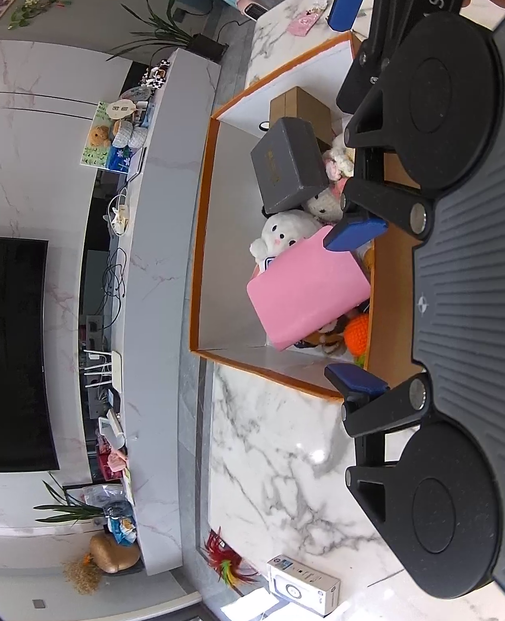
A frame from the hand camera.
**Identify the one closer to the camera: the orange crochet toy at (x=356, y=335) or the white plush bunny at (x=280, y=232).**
The orange crochet toy.

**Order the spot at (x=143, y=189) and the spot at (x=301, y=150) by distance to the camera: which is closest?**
The spot at (x=301, y=150).

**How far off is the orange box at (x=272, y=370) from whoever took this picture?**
9.9 in.

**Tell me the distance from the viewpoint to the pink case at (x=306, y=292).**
9.9 in.

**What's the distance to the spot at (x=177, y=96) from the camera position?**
49.3 in.

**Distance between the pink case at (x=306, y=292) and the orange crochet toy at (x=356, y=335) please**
2.2 in.

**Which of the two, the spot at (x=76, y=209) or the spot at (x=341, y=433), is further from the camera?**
The spot at (x=76, y=209).

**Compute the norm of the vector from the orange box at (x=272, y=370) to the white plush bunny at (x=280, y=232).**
5.3 in.

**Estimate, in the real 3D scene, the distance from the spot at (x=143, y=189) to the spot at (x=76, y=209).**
15.5 in.

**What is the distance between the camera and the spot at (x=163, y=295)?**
55.3 in.

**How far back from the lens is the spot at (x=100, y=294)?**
58.2 in.

